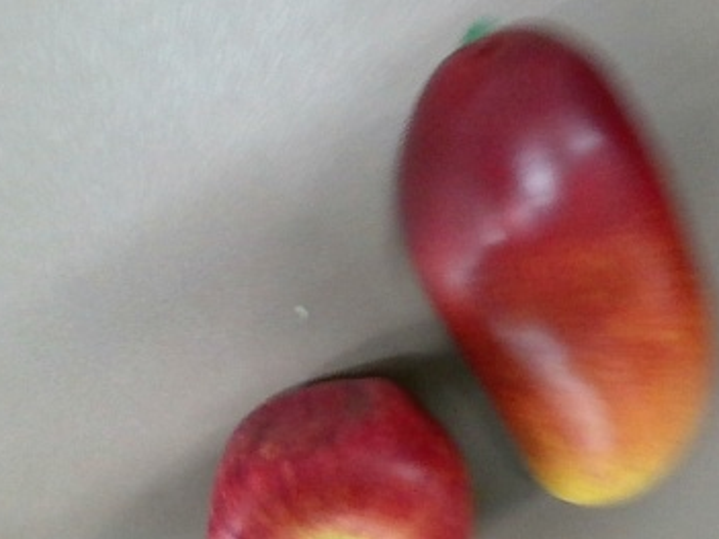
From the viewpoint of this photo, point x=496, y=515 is 23.8 centimeters away.
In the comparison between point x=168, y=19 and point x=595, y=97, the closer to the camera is point x=595, y=97.
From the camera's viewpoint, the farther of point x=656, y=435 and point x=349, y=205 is point x=349, y=205.
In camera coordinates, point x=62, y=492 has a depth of 23.2 centimeters.
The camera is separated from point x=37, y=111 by 20.9 centimeters.
